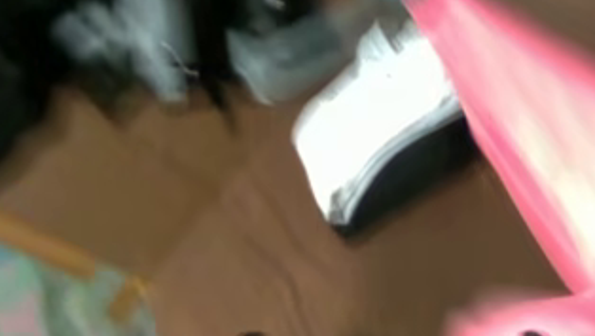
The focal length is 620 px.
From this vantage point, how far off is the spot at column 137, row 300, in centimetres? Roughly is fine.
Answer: 110 centimetres
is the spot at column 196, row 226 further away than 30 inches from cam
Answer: yes
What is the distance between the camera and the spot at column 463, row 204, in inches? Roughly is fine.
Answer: 25 inches
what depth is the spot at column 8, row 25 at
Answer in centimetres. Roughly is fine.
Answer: 29 centimetres
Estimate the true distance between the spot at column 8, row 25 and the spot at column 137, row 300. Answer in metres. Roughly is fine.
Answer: 0.87 metres
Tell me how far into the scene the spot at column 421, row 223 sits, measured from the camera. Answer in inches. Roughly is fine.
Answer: 26 inches
